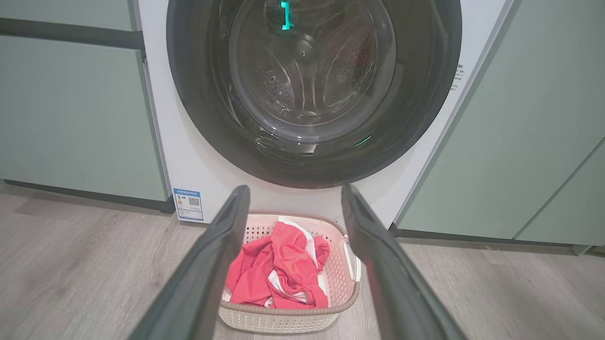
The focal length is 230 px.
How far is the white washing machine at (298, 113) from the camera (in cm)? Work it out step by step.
Real span ≈ 63.2 cm
Endpoints: (155, 113), (454, 113)
Span in the image = 454 - 155 = 299 px
Distance = focal length * real span / span in the image = 230 * 63.2 / 299 = 48.6 cm
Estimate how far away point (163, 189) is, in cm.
61.6
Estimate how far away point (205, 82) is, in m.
0.415
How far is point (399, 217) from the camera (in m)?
0.692
